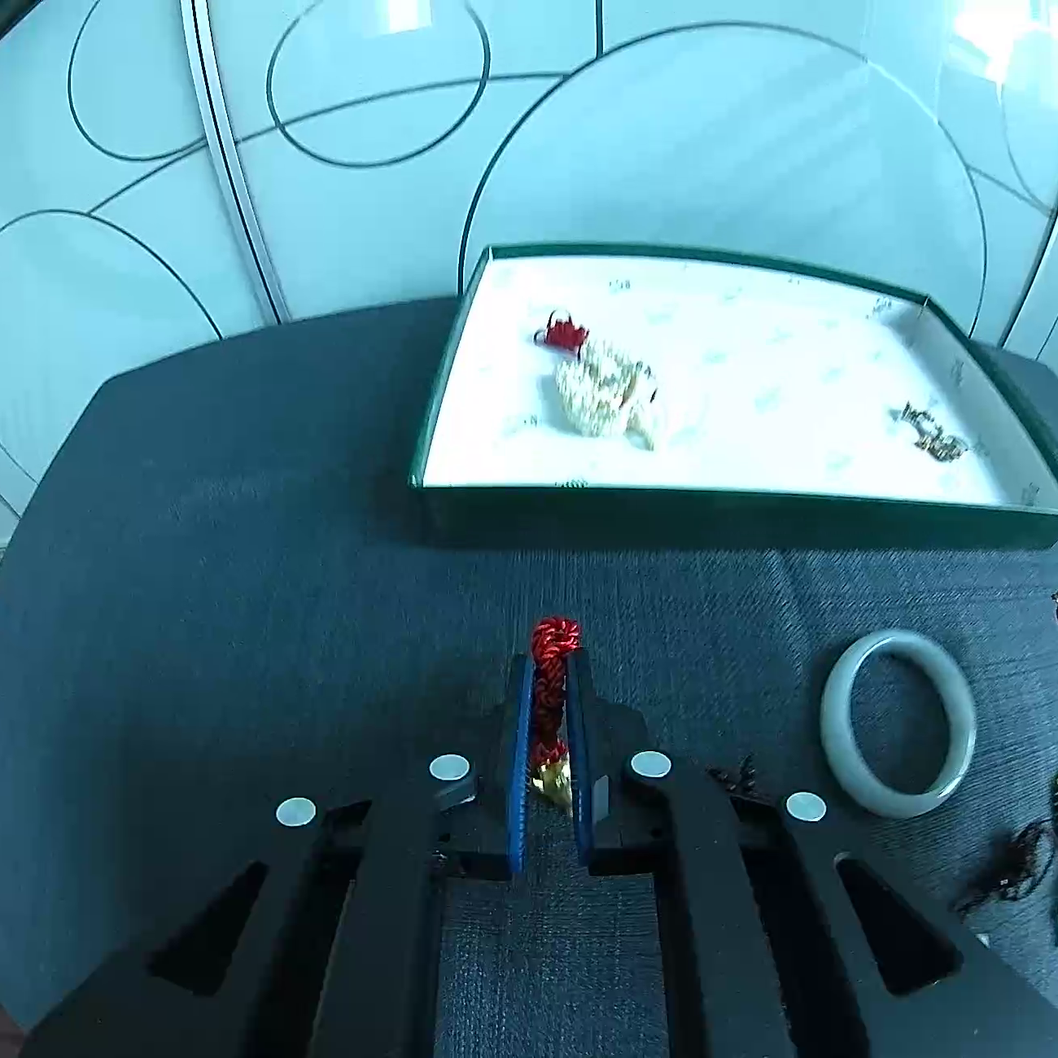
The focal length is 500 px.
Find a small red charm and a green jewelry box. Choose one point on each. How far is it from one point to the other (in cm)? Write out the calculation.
Small red charm: pixel (555, 637), depth: about 12.7 cm
Green jewelry box: pixel (822, 402), depth: about 23.4 cm
Difference across the image: about 17.8 cm
Depth difference = 23.4 - 12.7 = 10.7 cm
Total distance = sqrt(difference across the image^2 + depth difference^2) = sqrt(17.8^2 + 10.7^2) = 20.8 cm
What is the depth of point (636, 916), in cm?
11.3
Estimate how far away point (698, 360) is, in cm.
25.2
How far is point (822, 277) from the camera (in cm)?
27.3
